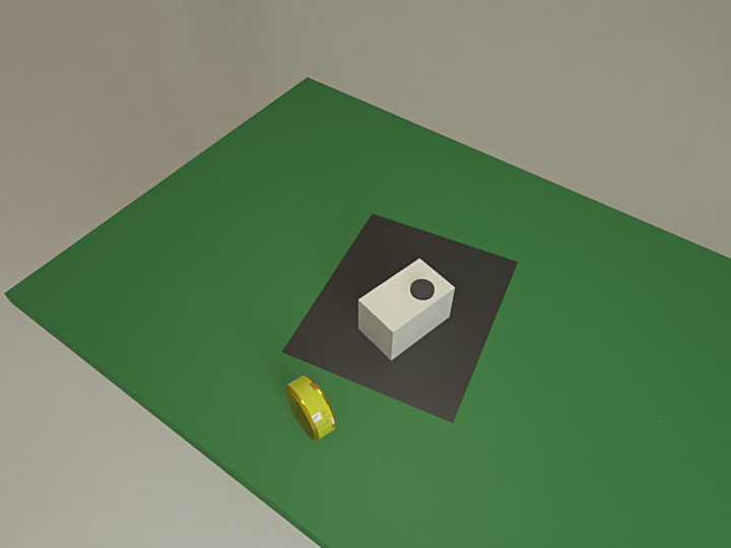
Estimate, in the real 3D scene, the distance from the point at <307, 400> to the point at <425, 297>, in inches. 9.3
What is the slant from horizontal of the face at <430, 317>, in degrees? 90
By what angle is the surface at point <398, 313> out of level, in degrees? 0
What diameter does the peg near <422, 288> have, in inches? 1.4
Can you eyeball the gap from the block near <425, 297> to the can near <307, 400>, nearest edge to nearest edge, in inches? 5.2
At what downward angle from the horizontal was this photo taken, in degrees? 50
